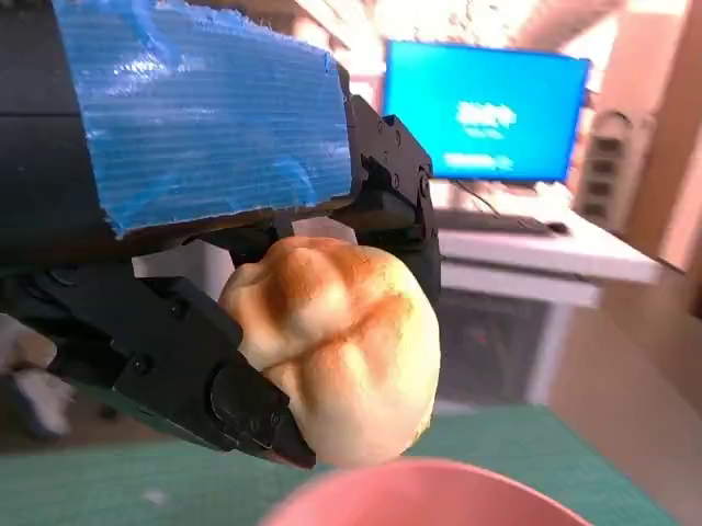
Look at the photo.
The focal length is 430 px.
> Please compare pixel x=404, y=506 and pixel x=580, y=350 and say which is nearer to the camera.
pixel x=404, y=506
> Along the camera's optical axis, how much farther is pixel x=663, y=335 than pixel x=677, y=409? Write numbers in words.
seventy-six centimetres
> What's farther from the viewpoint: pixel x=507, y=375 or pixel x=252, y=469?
pixel x=507, y=375
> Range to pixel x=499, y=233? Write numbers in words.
one hundred two centimetres
